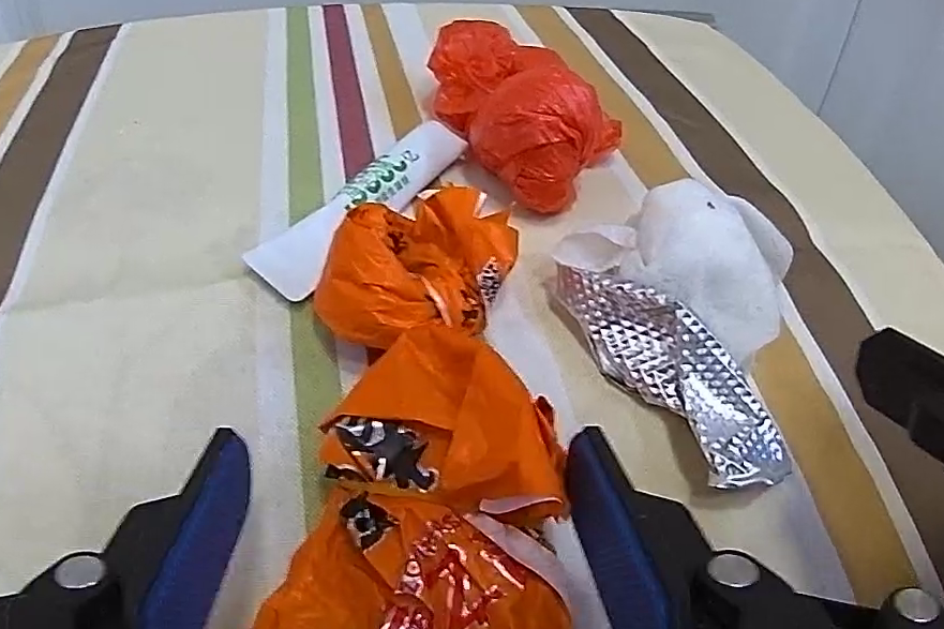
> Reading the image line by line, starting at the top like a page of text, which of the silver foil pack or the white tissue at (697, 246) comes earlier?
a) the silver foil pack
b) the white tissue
b)
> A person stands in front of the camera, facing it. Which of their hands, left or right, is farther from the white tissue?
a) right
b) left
a)
